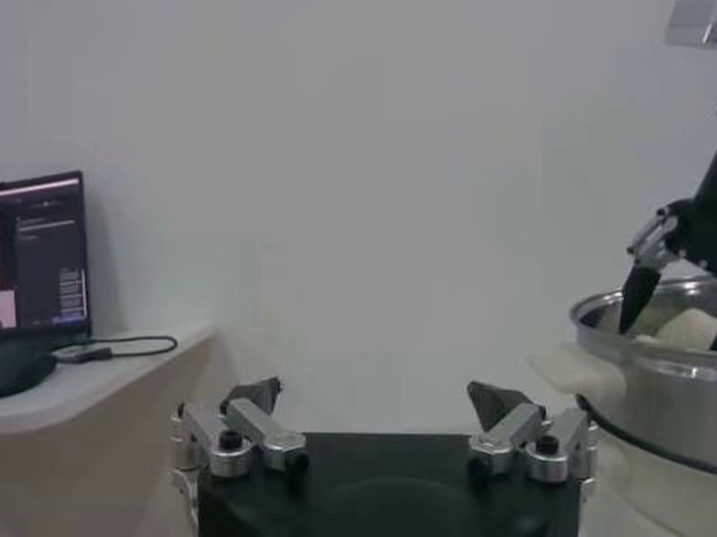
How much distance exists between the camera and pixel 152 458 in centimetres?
78.0

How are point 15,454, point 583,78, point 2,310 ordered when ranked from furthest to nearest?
point 15,454, point 2,310, point 583,78

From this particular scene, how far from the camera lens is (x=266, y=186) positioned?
714 mm

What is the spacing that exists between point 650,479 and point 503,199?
1.371ft

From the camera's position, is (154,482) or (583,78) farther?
(154,482)

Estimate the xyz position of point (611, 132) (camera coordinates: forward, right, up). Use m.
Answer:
(0.641, 0.339, 0.183)

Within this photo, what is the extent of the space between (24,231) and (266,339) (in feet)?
1.357

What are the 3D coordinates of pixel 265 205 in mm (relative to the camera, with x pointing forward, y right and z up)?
(716, -139, 94)

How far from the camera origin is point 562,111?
0.649m

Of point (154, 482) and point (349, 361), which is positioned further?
point (154, 482)

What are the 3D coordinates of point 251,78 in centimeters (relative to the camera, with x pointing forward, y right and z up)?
(70.5, -15.7, 28.0)

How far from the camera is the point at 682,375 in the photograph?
0.957 feet

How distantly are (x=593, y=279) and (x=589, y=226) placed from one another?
7.2 cm

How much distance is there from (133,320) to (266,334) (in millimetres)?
220

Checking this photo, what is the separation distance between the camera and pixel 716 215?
0.325m

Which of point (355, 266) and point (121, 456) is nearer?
point (355, 266)

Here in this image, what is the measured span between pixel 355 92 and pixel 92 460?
730 mm

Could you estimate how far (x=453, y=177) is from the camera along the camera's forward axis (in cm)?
67.5

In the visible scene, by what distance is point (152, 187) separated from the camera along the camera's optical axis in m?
0.739

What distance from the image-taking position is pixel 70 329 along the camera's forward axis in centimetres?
71.9

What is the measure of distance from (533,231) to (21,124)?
0.812m

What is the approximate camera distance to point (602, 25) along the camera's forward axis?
2.083ft

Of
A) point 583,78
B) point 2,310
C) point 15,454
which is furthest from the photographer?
point 15,454
